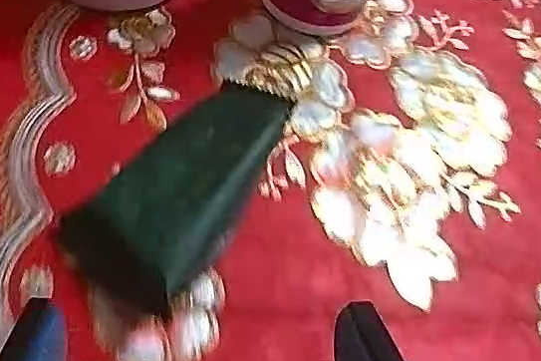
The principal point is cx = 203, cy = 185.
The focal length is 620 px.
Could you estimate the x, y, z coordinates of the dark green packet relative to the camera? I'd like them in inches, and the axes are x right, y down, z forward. [-0.2, 0.3, 7.2]
